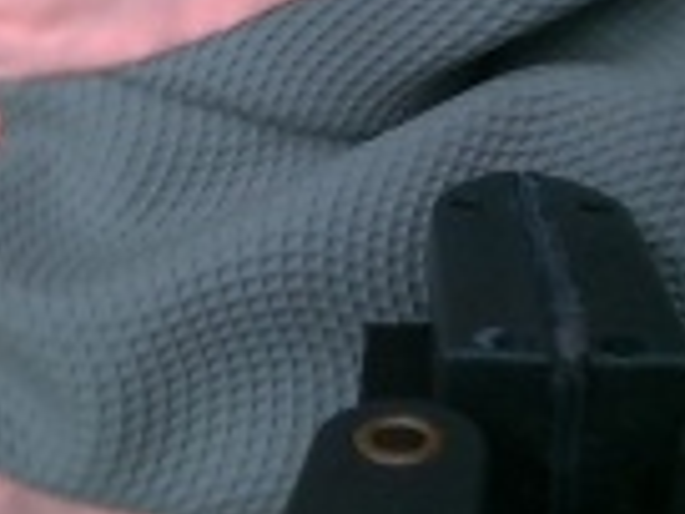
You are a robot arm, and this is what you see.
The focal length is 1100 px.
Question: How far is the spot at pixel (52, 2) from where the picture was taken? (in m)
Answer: 0.136 m

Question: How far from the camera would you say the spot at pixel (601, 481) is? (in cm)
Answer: 7.6 cm

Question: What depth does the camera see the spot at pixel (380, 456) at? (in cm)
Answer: 7.1 cm

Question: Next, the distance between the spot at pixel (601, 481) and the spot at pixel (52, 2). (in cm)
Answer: 9.3 cm

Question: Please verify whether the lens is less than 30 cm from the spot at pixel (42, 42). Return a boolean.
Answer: true

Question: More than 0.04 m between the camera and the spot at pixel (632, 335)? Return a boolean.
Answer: true

